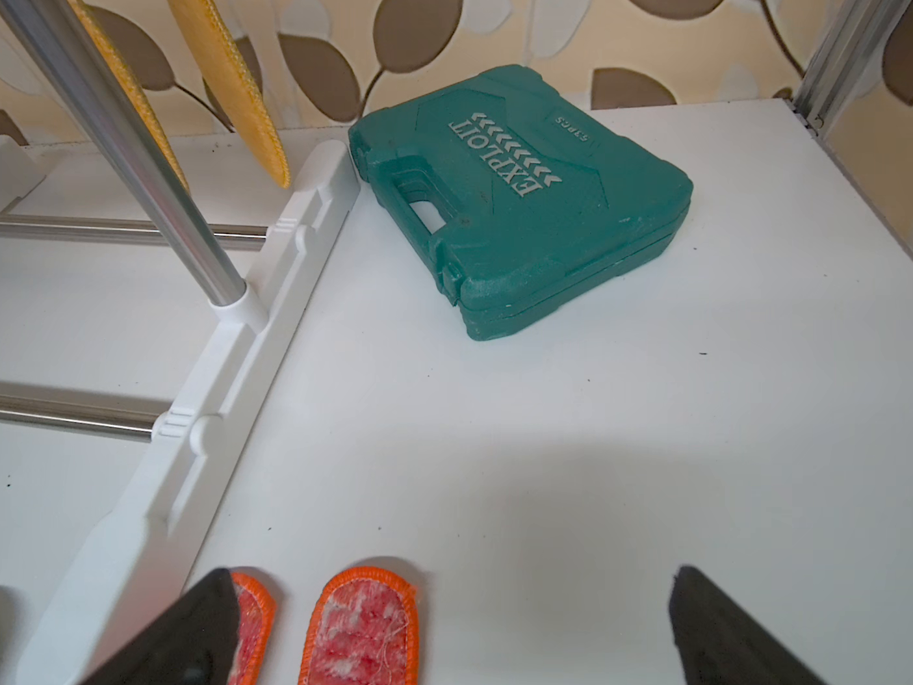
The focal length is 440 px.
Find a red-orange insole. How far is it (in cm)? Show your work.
Position in the image: (358, 669)
Edges: (303, 654), (417, 662)
Span in pixels = √((417 - 303)² + (662 - 654)²) = 114 px
Actual span ≈ 5.6 cm
Distance = focal length × actual span / span in pixels = 440 × 5.6 / 114 = 21.6 cm
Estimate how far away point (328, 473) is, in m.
0.268
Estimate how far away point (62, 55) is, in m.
0.163
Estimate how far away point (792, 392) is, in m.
0.272
